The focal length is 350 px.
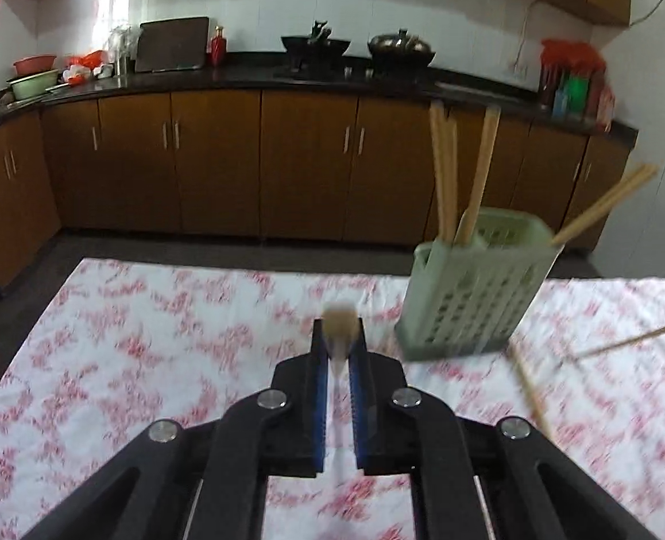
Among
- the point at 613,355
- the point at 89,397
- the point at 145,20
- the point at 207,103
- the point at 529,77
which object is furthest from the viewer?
the point at 529,77

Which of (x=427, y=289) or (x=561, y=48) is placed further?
(x=561, y=48)

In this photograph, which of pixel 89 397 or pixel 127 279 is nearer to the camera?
pixel 89 397

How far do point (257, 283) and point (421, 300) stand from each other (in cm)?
20.4

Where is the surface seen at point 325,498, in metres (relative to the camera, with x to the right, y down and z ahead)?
(-0.005, 0.169, 0.222)

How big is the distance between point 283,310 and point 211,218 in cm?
123.6

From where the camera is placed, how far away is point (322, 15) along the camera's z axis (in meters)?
1.447

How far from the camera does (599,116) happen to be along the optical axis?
4.375 feet

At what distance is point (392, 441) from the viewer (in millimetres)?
69

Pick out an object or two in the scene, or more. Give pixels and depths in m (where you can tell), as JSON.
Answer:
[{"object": "bamboo chopstick", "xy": [339, 322]}, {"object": "green perforated holder", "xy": [471, 288], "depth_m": 0.285}, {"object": "floral-cloth table", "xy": [138, 358], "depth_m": 0.302}]

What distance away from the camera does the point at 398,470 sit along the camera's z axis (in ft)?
0.220

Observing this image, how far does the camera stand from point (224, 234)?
1.547 metres

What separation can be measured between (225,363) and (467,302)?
22.9cm

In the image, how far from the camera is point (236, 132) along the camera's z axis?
1.273 m

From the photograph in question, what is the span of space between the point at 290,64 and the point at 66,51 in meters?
1.492

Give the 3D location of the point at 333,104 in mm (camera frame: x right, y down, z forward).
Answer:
(4, -625, 1232)

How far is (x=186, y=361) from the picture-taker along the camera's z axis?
0.310 m

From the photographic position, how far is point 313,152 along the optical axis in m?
1.342
